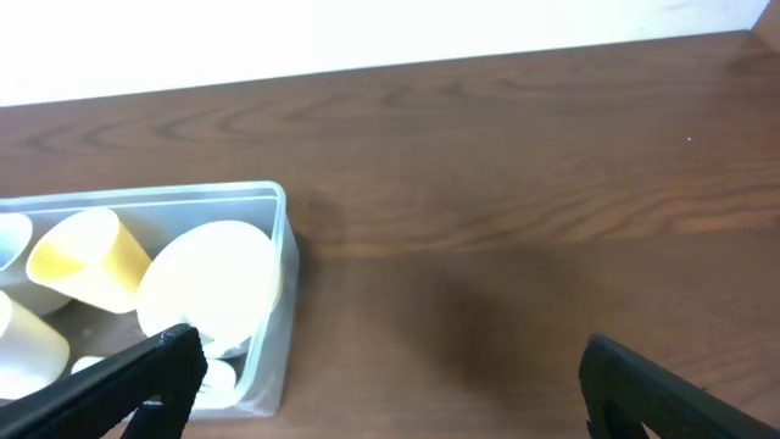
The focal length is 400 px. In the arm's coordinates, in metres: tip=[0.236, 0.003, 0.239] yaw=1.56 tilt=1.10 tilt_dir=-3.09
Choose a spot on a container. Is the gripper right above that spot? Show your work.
Container: at (274, 304)
Going straight down, the gripper lands: below the picture
Offset right in the picture ≈ -0.112 m
Offset up in the picture ≈ 0.109 m
Picture right, in the arm's axes = (cos(yaw), sin(yaw)) = (cos(1.56), sin(1.56)) = (0.011, 1.000)
Picture up, in the arm's axes = (-sin(yaw), cos(yaw)) = (-1.000, 0.011)
Move = offset right · picture right + offset up · picture up = -0.112 · (0.011, 1.000) + 0.109 · (-1.000, 0.011) = (-0.110, -0.111) m
New position = tip + move = (0.236, 0.003) + (-0.110, -0.111) = (0.126, -0.108) m
Distance to move = √((-0.110)² + (-0.111)²) = 0.156 m
Lined up (within 0.02 m)? 0.156 ≥ 0.02, so no
